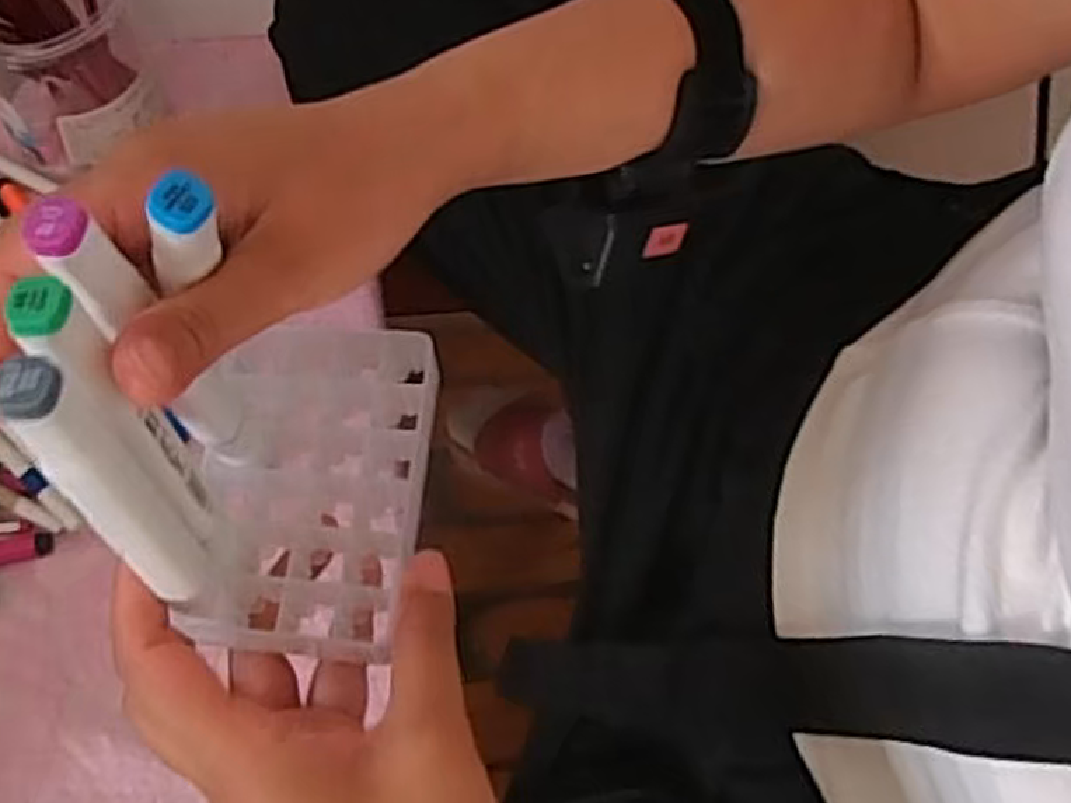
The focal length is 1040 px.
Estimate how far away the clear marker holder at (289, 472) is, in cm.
35.2
